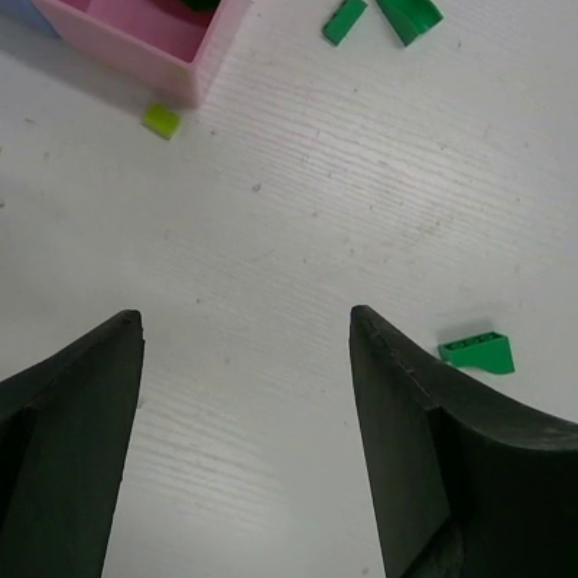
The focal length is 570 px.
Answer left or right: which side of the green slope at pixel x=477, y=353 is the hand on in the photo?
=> Left
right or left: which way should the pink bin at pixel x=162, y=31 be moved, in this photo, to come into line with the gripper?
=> Right
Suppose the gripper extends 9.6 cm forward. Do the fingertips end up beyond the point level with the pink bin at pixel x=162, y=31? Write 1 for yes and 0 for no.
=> 0
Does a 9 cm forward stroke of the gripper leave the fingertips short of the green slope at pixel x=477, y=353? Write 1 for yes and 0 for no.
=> 0
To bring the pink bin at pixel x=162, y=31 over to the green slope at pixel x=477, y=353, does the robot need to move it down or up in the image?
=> Down
